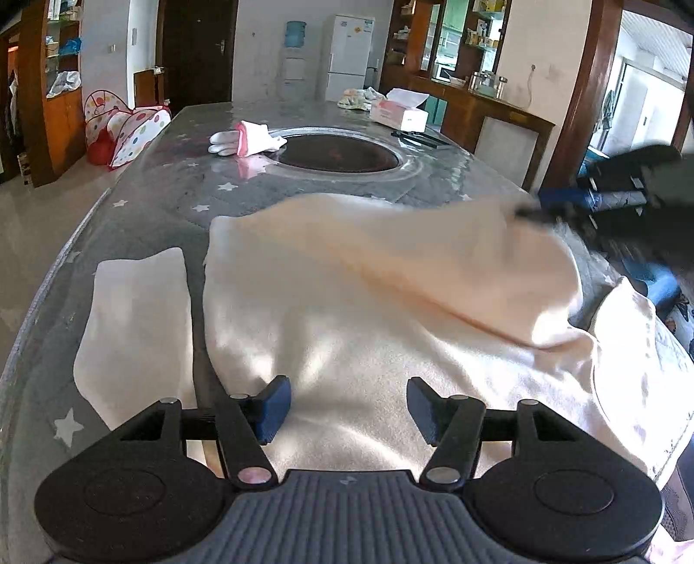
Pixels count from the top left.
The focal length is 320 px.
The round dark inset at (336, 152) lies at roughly 0.50 m from the camera.
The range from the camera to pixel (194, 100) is 3.33 m.
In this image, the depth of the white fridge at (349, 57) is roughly 3.11 m.
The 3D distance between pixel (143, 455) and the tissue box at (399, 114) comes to 0.77 m.
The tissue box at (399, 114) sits 0.65 m from the camera.
